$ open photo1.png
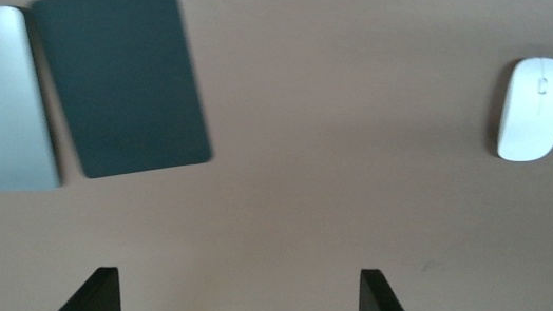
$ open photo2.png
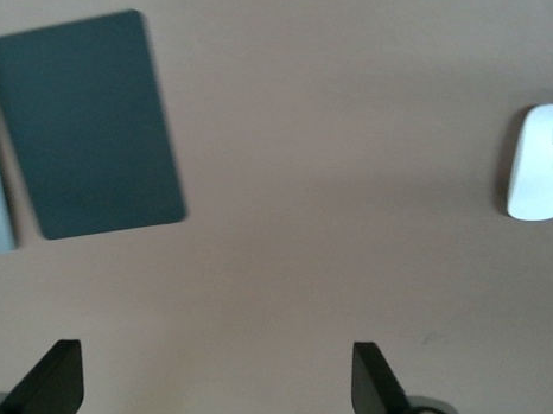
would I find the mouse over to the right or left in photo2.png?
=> right
